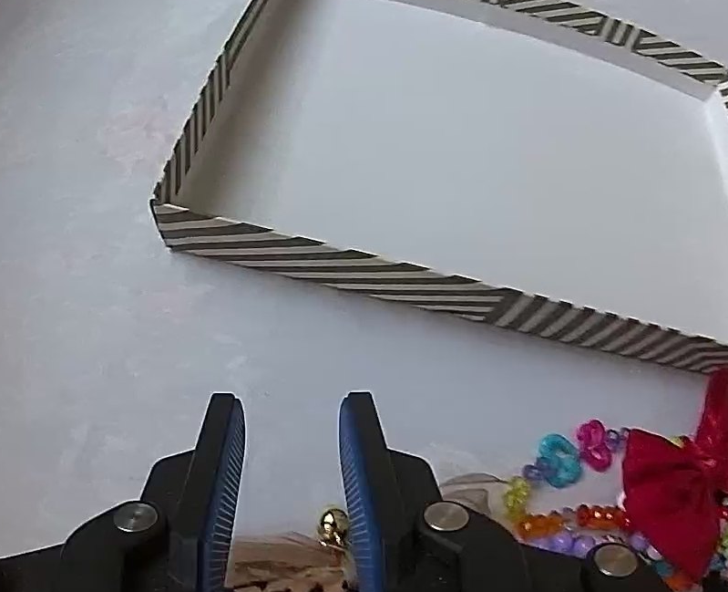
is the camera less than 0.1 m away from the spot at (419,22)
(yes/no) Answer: no
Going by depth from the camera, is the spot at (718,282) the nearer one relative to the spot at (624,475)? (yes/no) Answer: no
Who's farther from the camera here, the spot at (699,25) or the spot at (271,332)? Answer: That's the spot at (699,25).
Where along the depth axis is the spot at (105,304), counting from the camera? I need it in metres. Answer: Roughly 0.224 m.
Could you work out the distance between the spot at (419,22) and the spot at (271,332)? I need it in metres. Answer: Somewhere around 0.230 m.
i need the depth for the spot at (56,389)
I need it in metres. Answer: 0.205 m.
